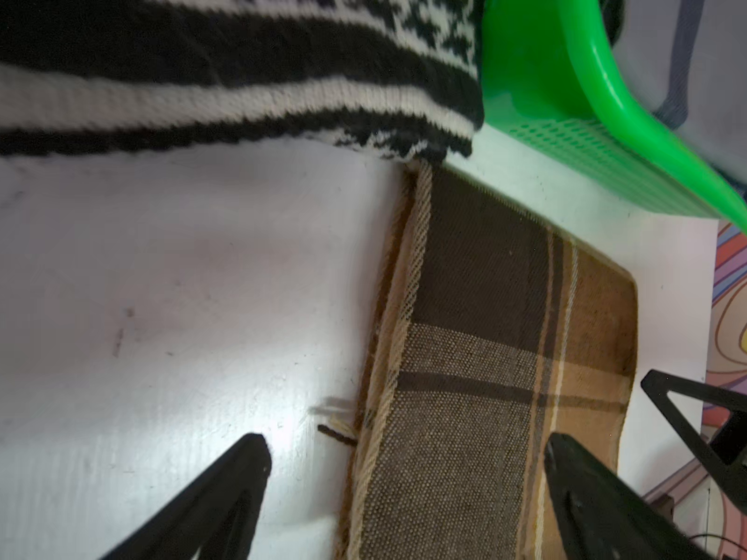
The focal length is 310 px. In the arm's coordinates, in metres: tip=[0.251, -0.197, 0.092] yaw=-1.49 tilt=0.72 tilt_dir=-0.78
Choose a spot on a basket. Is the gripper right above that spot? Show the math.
Basket: pixel (560, 101)
Where the gripper would land: (318, 376)
Offset right in the image ≈ 0.100 m
Offset up in the image ≈ 0.130 m
Image right, in the arm's axes = (cos(yaw), sin(yaw)) = (cos(-1.49), sin(-1.49)) = (0.081, -0.997)
Image up, in the arm's axes = (-sin(yaw), cos(yaw)) = (0.997, 0.081)
Move = offset right × image right + offset up × image up = 0.100 × (0.081, -0.997) + 0.130 × (0.997, 0.081) = (0.138, -0.089) m
Goal = tip + move = (0.251, -0.197) + (0.138, -0.089) = (0.389, -0.286) m
Length of the move = √(0.138² + (-0.089)²) = 0.164 m
Lined up (within 0.02 m)? 0.164 ≥ 0.02, so no
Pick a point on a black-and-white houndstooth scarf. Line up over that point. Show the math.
Black-and-white houndstooth scarf: pixel (81, 76)
Where the gripper would land: (318, 376)
Offset right in the image ≈ -0.075 m
Offset up in the image ≈ 0.095 m
Image right, in the arm's axes = (cos(yaw), sin(yaw)) = (cos(-1.49), sin(-1.49)) = (0.081, -0.997)
Image up, in the arm's axes = (-sin(yaw), cos(yaw)) = (0.997, 0.081)
Move = offset right × image right + offset up × image up = -0.075 × (0.081, -0.997) + 0.095 × (0.997, 0.081) = (0.089, 0.082) m
Goal = tip + move = (0.251, -0.197) + (0.089, 0.082) = (0.340, -0.115) m
Length of the move = √(0.089² + 0.082²) = 0.121 m
Lined up to begin with (within 0.02 m)? 0.121 ≥ 0.02, so no
